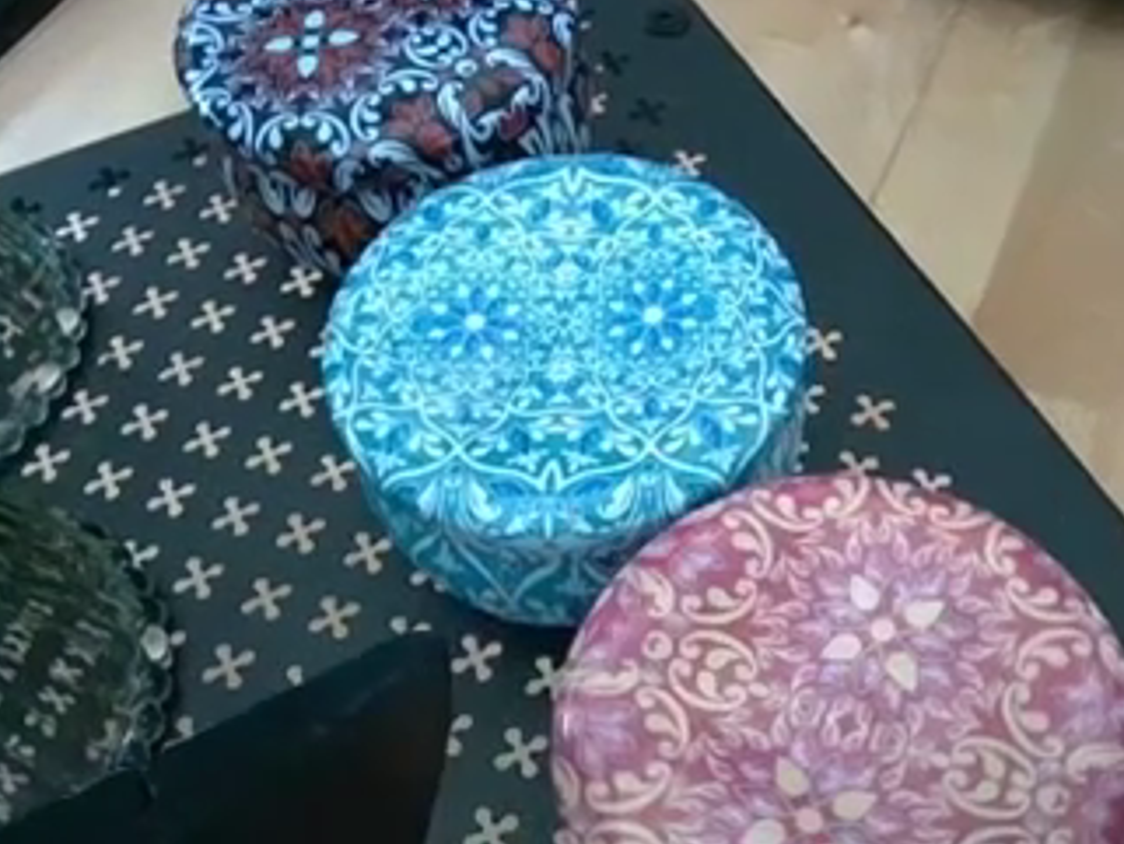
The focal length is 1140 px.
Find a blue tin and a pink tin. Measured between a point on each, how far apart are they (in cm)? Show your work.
Blue tin: at (565, 365), depth ≈ 14.3 cm
Pink tin: at (856, 765), depth ≈ 11.5 cm
Gap across the image ≈ 5.4 cm
Depth gap = 14.3 - 11.5 = 2.8 cm
Total distance = √(gap across the image² + depth gap²) = √(5.4² + 2.8²) = 6.1 cm
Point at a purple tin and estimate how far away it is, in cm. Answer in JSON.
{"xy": [383, 40], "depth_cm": 16.8}
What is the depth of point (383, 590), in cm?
16.9
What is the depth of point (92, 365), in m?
0.19
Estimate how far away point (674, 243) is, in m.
0.15
